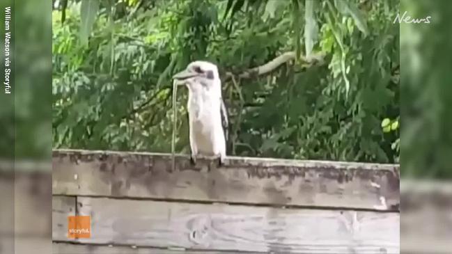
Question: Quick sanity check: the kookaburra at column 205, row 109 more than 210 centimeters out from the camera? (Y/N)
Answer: Y

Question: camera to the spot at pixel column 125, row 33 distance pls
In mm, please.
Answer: 3011 millimeters

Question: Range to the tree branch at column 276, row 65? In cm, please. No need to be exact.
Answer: 296 centimeters

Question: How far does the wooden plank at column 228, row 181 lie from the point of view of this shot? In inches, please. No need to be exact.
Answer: 117 inches

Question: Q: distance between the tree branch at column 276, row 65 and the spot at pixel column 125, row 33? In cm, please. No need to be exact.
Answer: 53 centimeters

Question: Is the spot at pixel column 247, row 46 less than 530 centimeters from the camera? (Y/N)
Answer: Y

